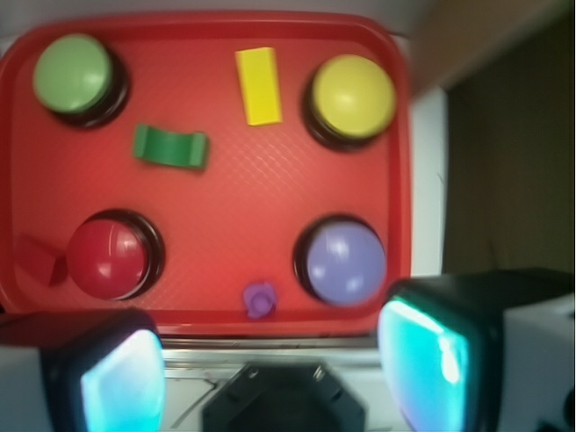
what depth is the surface at (x=461, y=40) at
Round it. Tell me briefly.
0.22 m.
Distance of the surface at (x=120, y=175) relative to the surface at (x=461, y=40)? Round it. Tell me briefly.
approx 0.31 m
What is the direct line distance between the surface at (x=97, y=71) and the surface at (x=168, y=48)? Round it. Tell me briefly.
They're about 0.07 m apart.
what is distance of the surface at (x=168, y=48) to the camera
Round it. Tell me briefly.
Roughly 0.28 m from the viewpoint.
Depth of the surface at (x=97, y=71) from the viewer? Round it. Tell me briefly.
0.25 m, roughly.
For this image, determine the depth of the surface at (x=120, y=175). Round it. Tell me briefly.
About 0.28 m.
